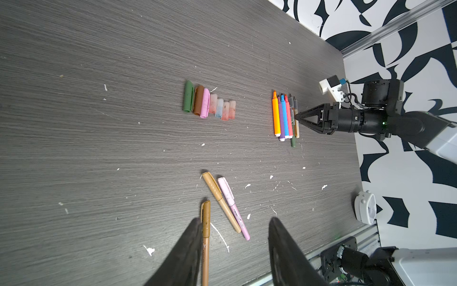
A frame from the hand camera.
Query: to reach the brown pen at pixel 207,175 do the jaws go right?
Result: No
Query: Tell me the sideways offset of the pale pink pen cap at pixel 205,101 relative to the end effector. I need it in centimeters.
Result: Left by 5.4 cm
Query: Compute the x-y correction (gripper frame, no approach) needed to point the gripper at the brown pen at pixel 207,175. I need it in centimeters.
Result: Left by 4.8 cm; down by 11.0 cm
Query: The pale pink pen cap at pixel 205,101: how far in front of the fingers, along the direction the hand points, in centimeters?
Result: 25.8 cm
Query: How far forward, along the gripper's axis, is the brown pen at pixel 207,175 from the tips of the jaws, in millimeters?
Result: 180 mm
